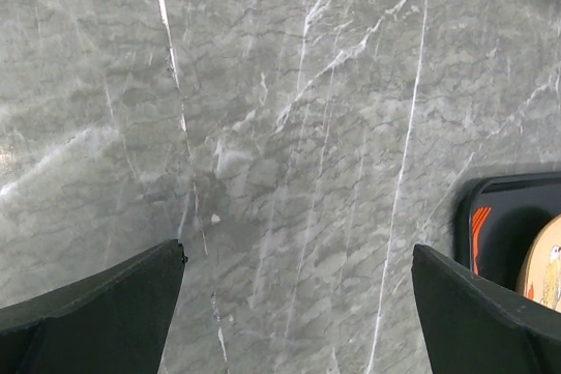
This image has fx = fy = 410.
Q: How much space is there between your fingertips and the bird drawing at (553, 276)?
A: 39.0 centimeters
